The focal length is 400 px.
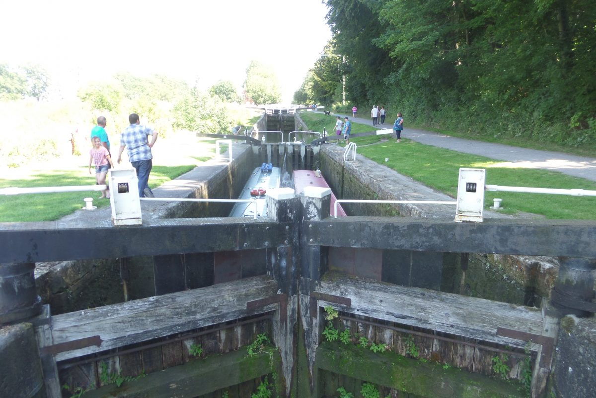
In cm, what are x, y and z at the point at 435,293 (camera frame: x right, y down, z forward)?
(131, 90, 378)

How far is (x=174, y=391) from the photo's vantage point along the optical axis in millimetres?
3602

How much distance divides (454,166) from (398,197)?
3.63 m

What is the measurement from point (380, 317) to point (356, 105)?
35.4 meters

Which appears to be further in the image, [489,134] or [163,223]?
[489,134]

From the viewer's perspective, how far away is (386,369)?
12.6ft

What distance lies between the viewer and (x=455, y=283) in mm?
4320

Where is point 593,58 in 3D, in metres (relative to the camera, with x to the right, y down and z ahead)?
(8.86, -4.19, 11.90)

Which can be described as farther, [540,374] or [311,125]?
[311,125]

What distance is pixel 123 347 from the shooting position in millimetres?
3553

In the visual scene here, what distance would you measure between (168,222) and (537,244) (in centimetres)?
304

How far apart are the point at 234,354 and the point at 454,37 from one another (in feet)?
66.1

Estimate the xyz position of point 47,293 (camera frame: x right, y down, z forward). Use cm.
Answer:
(-217, 82, 344)

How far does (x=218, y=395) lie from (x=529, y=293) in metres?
3.15

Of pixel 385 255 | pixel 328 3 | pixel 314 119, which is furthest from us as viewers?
pixel 314 119

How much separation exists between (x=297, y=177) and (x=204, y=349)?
1010 cm

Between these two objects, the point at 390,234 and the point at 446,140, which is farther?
the point at 446,140

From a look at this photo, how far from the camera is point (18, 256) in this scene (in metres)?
2.92

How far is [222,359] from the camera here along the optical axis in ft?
12.8

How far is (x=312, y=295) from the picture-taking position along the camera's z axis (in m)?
4.03

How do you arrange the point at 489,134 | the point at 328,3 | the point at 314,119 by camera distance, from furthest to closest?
the point at 314,119
the point at 328,3
the point at 489,134

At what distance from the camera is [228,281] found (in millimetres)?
4070

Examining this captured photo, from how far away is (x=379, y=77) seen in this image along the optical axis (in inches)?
1241
